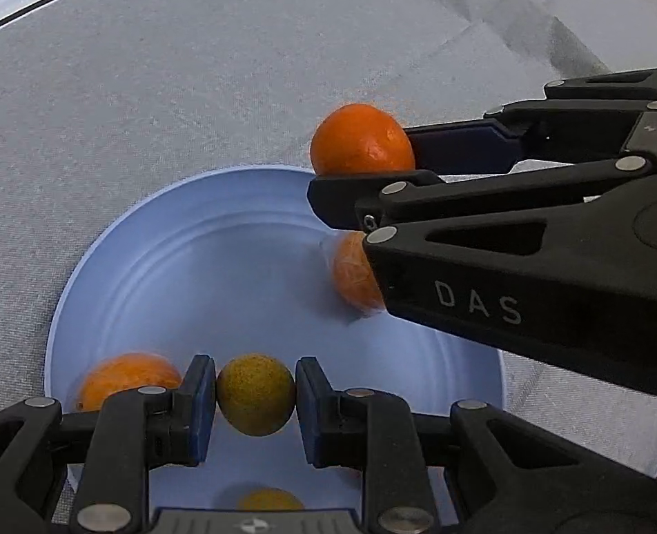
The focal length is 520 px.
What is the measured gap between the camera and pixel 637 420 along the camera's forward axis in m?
0.268

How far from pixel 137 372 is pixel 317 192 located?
9.3cm

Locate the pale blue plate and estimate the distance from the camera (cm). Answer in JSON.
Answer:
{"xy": [203, 267], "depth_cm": 23.3}

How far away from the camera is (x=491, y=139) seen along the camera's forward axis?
0.523 ft

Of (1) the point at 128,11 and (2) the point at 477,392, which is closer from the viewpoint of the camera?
(2) the point at 477,392

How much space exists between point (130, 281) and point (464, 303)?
164 mm

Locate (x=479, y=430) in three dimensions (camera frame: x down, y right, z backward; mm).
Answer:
(30, 28, -89)

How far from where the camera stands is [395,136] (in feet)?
0.570

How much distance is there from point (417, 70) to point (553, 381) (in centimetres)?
23.1

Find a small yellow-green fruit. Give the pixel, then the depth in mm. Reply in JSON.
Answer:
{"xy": [255, 394], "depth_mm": 135}

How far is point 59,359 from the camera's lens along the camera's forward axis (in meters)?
0.178

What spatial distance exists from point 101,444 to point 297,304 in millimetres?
165

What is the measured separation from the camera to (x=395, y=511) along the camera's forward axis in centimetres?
6.5

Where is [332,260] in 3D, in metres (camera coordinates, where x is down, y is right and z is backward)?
(-0.003, 0.002, -0.252)

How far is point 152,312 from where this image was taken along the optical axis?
21.6 centimetres

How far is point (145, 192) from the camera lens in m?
0.247

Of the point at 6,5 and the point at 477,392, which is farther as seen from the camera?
the point at 6,5

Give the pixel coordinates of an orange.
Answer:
[128, 381]

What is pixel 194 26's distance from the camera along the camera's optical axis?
0.309 m

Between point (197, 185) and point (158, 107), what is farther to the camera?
point (158, 107)
